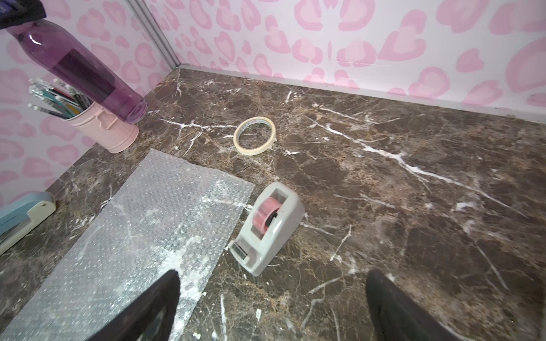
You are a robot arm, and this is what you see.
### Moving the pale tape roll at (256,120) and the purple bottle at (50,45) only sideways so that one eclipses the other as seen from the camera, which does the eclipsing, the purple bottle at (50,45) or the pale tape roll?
the purple bottle

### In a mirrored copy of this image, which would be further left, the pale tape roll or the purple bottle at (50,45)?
the pale tape roll

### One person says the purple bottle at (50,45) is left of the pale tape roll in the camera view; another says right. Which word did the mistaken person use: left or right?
right

